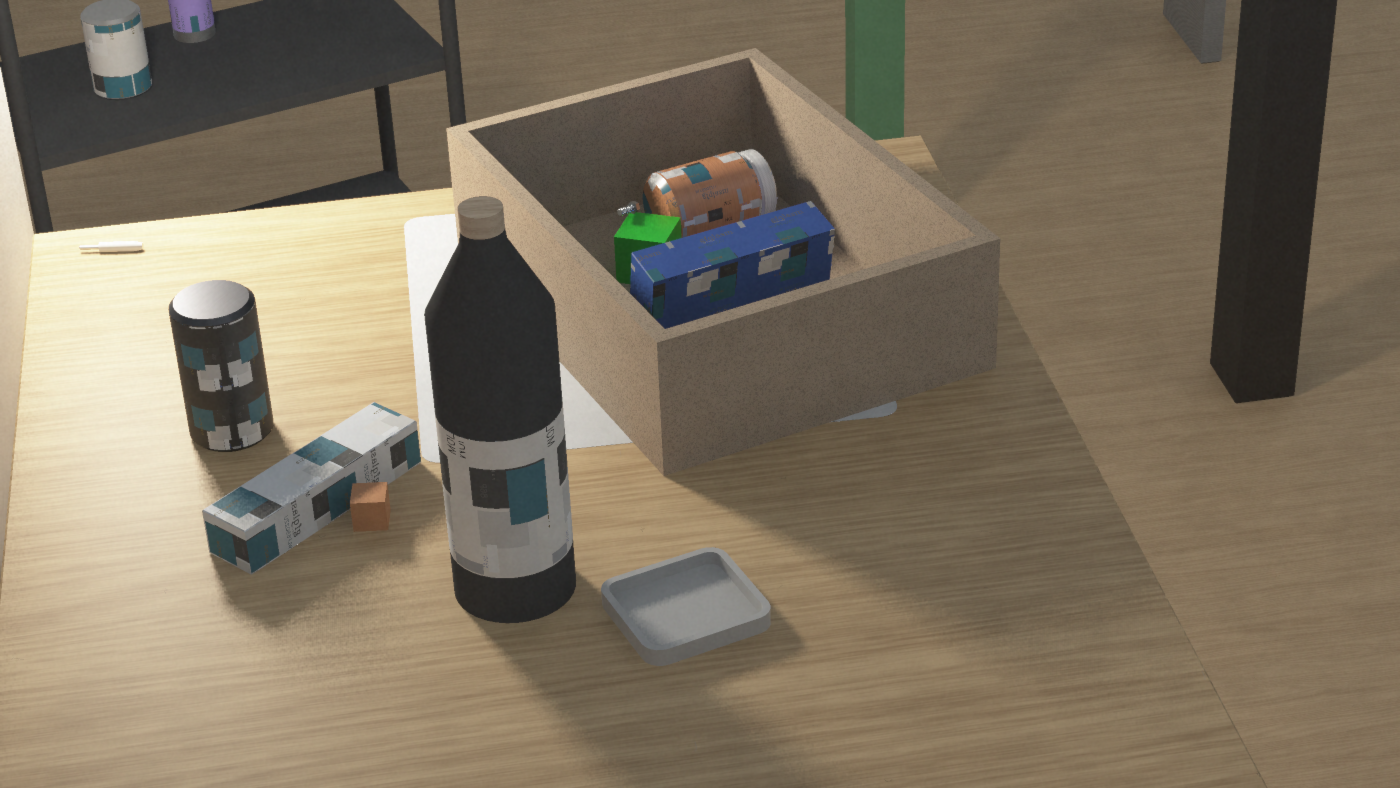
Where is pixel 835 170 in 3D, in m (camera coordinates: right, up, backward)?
(0.116, 0.191, -2.209)

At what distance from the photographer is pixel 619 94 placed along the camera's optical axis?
2254 mm

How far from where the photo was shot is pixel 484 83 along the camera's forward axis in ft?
15.353

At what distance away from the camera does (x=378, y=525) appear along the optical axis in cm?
192.1

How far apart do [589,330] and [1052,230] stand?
2243 millimetres

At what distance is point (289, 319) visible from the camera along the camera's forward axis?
7.160 feet

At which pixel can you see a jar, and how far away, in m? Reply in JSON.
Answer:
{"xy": [712, 191], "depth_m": 2.221}

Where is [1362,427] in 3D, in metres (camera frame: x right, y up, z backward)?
(0.939, -0.047, -3.662)

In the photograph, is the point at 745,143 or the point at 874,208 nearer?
the point at 874,208

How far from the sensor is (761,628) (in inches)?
71.01

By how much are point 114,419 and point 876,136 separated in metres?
2.099

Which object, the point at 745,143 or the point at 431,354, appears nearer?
the point at 431,354

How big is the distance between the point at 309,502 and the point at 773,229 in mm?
444

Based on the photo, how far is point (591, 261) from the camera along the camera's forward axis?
2.007 metres

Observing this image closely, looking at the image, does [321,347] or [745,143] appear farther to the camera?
[745,143]

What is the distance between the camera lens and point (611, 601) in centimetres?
181.9

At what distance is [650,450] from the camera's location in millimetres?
1980

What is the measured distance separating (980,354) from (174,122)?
58.39 inches

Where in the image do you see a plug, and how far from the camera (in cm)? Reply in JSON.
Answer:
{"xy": [114, 246], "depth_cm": 228.4}
